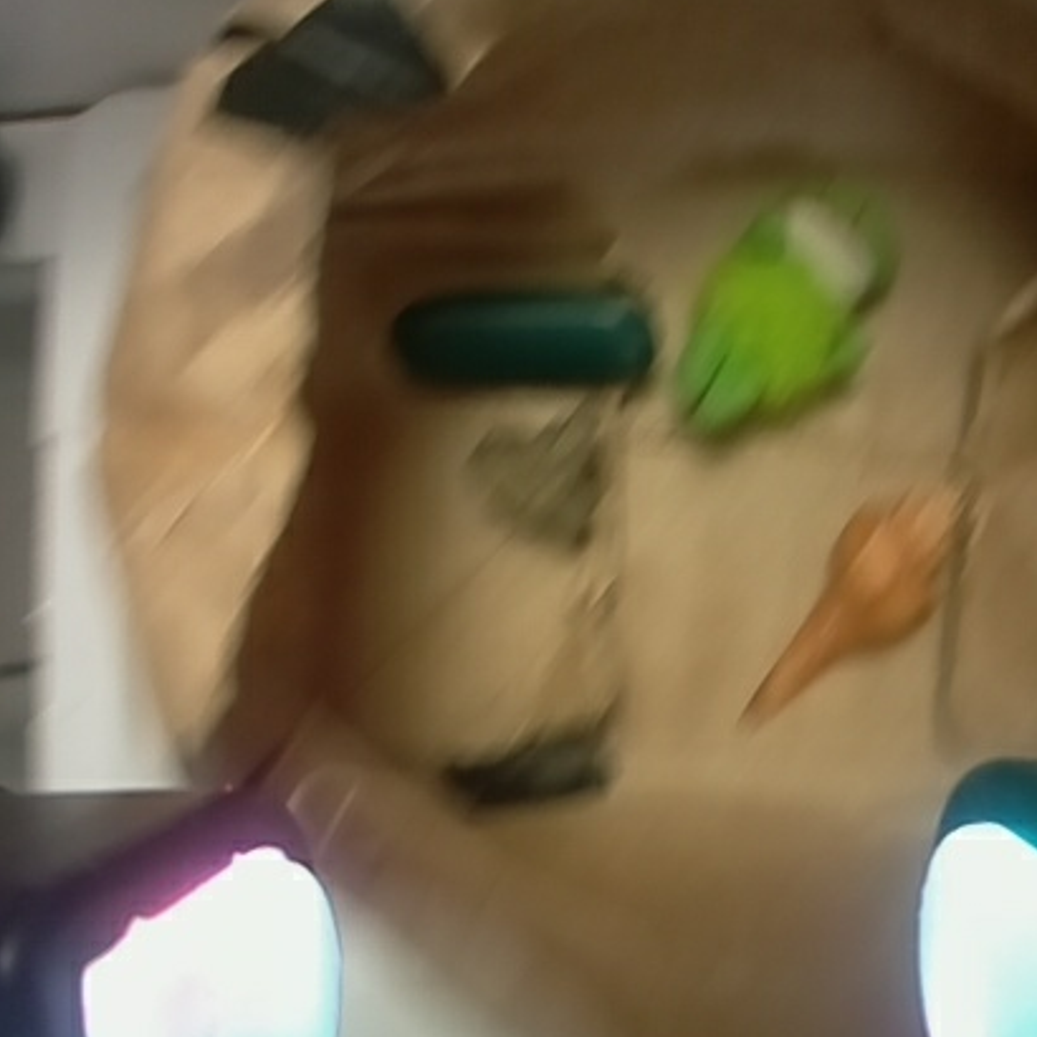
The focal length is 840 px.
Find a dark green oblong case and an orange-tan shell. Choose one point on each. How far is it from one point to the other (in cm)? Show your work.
Dark green oblong case: at (524, 337), depth: about 22.2 cm
Orange-tan shell: at (873, 595), depth: about 22.2 cm
Difference across the image: about 11.6 cm
Depth difference = 22.2 - 22.2 = 0.0 cm
Total distance = sqrt(difference across the image^2 + depth difference^2) = sqrt(11.6^2 + 0.0^2) = 11.6 cm
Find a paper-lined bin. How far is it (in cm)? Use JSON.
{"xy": [211, 436], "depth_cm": 13.5}
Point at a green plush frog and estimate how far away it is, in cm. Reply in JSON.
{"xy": [775, 307], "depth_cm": 21.4}
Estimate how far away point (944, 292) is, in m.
0.24
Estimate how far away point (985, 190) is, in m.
0.24
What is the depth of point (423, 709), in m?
0.24
